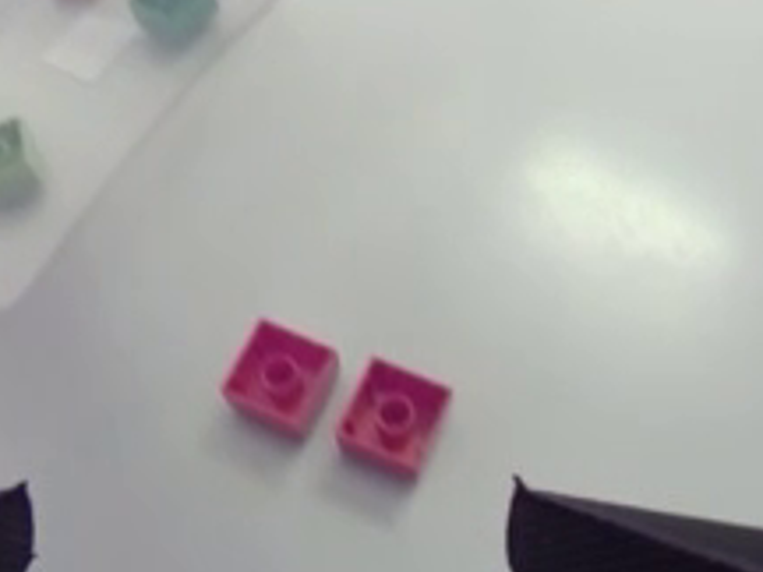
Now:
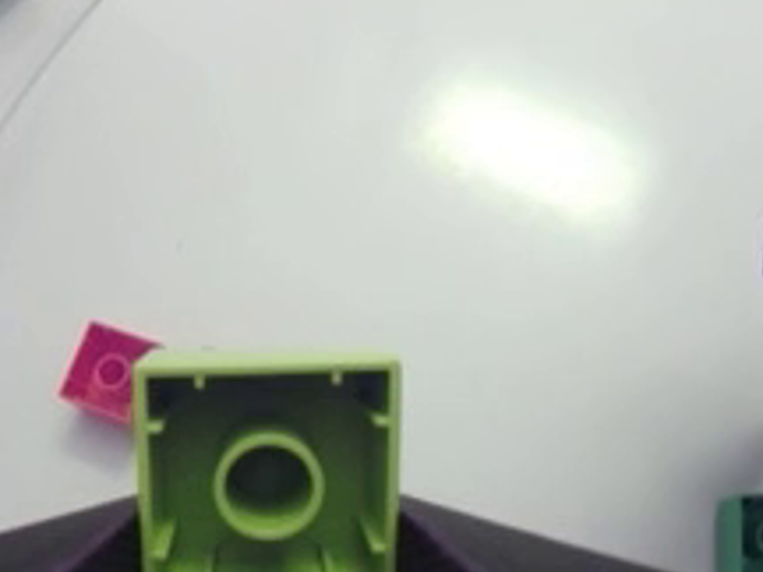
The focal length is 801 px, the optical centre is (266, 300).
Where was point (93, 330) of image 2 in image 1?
[263, 327]
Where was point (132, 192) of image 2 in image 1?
[289, 201]
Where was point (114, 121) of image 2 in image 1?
[274, 130]
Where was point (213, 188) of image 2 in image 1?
[373, 205]
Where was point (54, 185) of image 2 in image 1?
[209, 186]
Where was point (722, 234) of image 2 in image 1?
out of view
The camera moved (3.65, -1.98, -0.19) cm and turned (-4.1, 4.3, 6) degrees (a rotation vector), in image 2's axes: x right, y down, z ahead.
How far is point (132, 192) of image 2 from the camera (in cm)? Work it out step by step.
Same point in image 1: (289, 201)
Lens distortion: small
Without the rotation = (289, 201) rotated by (4.1, -4.3, -6) degrees = (215, 143)
Shift in x = 215 - 132 = 83 px
Pixels from centre = 215 - 266 = -51 px
Depth = (focal length * move right - pixels from centre * move ahead) / shift = (801 * 3.65 - (-51) * (-0.19)) / 83 = (2923.65 - 9.69) / 83 = 2913.96 / 83 = 35.1 cm
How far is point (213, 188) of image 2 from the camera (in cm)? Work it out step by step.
Same point in image 1: (373, 205)
Lens distortion: small
Without the rotation = (373, 205) rotated by (4.1, -4.3, -6) degrees = (300, 140)
Shift in x = 300 - 213 = 87 px
Pixels from centre = 300 - 266 = 34 px
Depth = (focal length * move right - pixels from centre * move ahead) / shift = (801 * 3.65 - 34 * (-0.19)) / 87 = (2923.65 - (-6.46)) / 87 = 2930.11 / 87 = 33.7 cm
